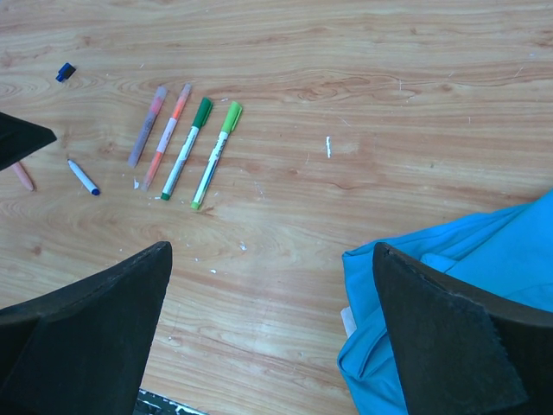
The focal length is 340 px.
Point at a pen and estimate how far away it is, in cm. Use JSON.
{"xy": [235, 110], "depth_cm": 41.4}
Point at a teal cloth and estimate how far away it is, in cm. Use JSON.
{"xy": [499, 251], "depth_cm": 25.6}
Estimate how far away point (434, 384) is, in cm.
9.3
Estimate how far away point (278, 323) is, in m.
0.335
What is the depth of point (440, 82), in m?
0.353
